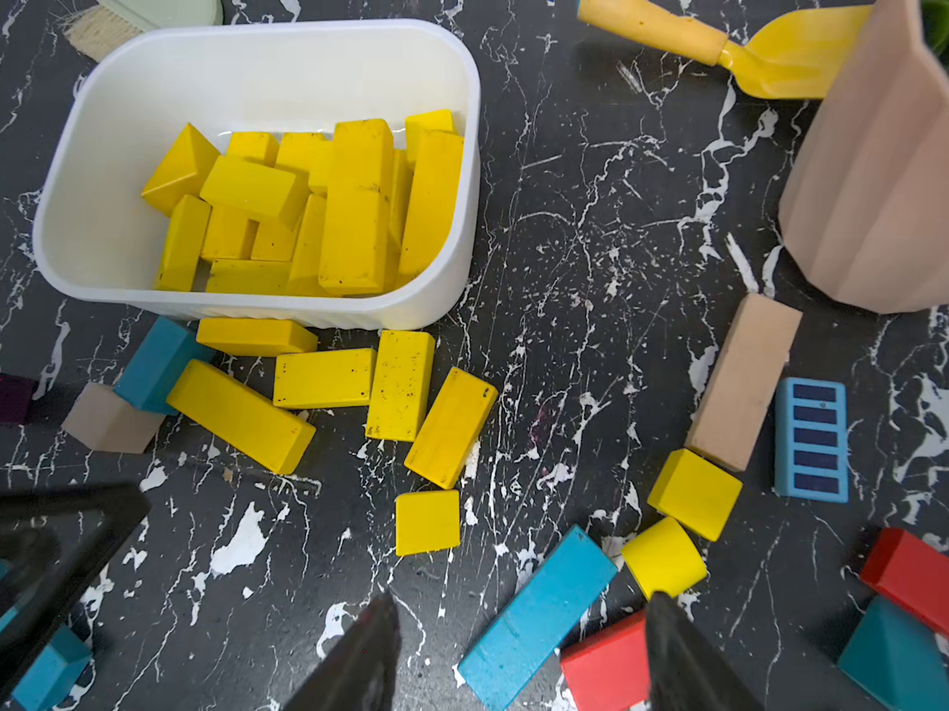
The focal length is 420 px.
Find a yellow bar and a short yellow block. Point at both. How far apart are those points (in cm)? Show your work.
Yellow bar: pixel (406, 349), depth ≈ 24.7 cm
Short yellow block: pixel (229, 409), depth ≈ 25.0 cm
Offset across the image ≈ 11.2 cm
Depth offset = 25.0 − 24.7 = 0.3 cm
Total distance = √(offset across the image² + depth offset²) = √(11.2² + 0.3²) = 11.2 cm
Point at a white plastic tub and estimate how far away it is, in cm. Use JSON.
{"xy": [282, 75], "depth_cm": 26.7}
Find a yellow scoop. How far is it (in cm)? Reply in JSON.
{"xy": [791, 60], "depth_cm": 26.7}
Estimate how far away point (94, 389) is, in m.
0.244
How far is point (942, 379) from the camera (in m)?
0.228
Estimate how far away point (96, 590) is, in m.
0.249
